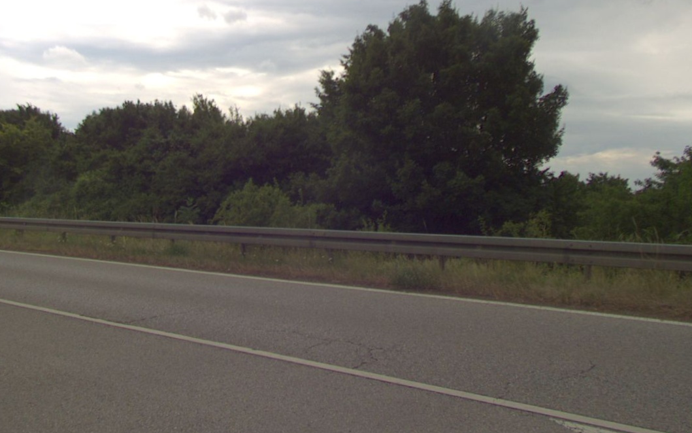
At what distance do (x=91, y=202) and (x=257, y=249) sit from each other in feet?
56.9

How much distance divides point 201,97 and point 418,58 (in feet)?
46.9

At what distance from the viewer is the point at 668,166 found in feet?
49.5

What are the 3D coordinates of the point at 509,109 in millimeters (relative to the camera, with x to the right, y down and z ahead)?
(5169, -3378, 22071)

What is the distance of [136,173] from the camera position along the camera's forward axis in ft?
95.1

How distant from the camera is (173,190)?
25.6 m

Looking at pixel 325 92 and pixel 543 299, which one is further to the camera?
pixel 325 92

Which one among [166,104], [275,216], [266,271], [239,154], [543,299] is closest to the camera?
[543,299]

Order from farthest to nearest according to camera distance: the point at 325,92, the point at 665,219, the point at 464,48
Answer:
the point at 325,92
the point at 464,48
the point at 665,219

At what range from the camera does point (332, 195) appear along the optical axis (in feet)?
75.1

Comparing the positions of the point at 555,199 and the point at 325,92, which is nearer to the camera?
the point at 555,199

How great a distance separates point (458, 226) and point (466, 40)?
6.78 meters

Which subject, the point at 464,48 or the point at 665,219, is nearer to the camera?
the point at 665,219

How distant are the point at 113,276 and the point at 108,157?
20.8 m

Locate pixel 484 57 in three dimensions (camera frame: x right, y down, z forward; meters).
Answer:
(4.22, -4.80, 21.04)

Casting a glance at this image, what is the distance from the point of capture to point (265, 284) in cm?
1009

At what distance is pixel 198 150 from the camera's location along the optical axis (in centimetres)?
2760

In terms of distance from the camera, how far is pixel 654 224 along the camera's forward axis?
14364 mm

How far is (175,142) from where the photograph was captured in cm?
2886

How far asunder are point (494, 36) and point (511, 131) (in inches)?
131

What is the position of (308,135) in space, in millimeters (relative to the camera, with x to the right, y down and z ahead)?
(-1552, -3203, 26557)

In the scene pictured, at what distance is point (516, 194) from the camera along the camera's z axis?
24495 mm

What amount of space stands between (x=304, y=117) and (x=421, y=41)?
23.3ft
